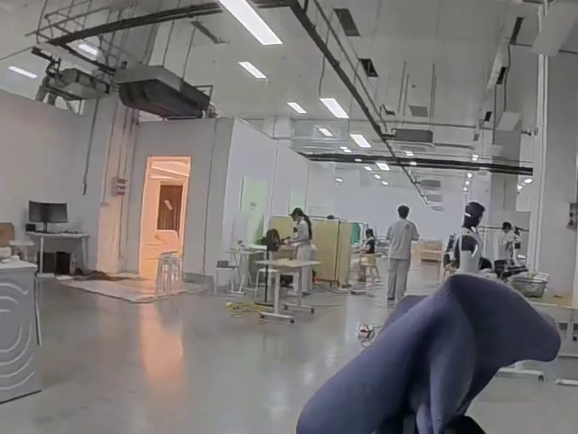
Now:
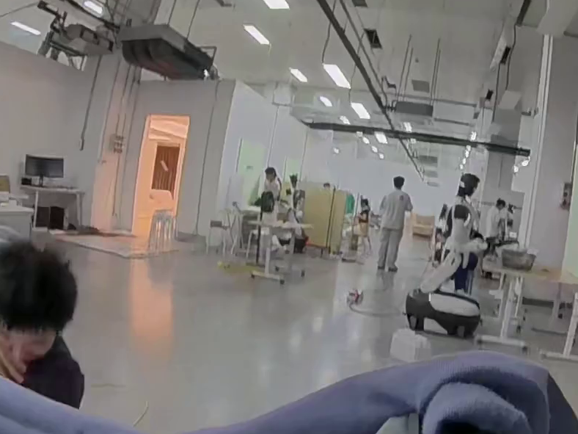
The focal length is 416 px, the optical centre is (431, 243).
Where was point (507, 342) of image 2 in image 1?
[522, 372]
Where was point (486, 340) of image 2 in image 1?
[501, 371]
